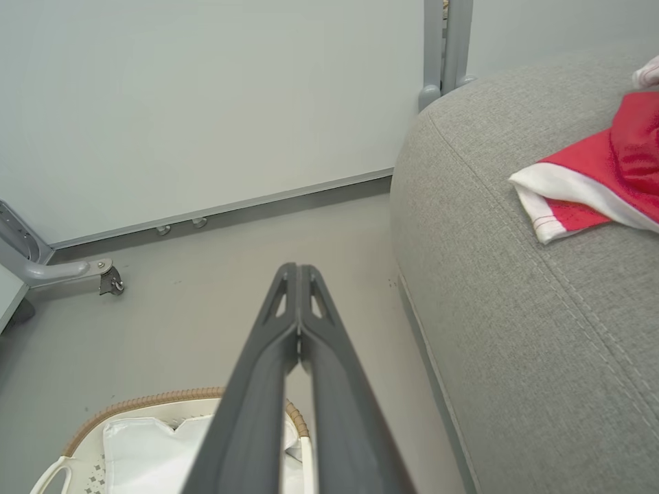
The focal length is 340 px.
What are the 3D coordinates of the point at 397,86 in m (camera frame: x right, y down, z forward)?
(0.125, -0.303, 0.678)

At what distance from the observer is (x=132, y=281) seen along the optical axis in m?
0.805

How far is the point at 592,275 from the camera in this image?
208 millimetres

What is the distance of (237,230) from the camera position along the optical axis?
2.888 feet

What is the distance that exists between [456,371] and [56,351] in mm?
831

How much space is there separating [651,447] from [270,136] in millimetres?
700

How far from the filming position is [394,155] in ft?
2.554

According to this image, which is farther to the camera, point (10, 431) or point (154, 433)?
point (10, 431)

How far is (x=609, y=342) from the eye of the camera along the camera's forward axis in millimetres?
187

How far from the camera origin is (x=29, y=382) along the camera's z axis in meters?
0.628

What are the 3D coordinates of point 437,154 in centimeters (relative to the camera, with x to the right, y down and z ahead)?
(10.6, -9.3, 36.1)

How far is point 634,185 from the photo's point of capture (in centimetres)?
21.5

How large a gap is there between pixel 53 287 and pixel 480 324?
1.025 m

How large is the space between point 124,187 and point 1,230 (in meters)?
0.344

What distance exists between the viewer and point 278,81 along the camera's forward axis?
25.36 inches

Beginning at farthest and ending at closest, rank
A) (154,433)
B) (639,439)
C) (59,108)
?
(59,108) > (154,433) > (639,439)

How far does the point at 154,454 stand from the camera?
1.313ft

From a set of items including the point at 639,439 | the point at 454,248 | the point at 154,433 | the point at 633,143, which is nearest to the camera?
the point at 639,439

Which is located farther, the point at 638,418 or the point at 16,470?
the point at 16,470

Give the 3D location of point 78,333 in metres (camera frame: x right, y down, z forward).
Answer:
(-0.584, 0.199, 0.708)

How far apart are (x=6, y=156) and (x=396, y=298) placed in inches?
35.10

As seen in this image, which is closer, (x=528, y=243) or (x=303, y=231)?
(x=528, y=243)

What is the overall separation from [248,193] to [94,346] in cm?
49.3
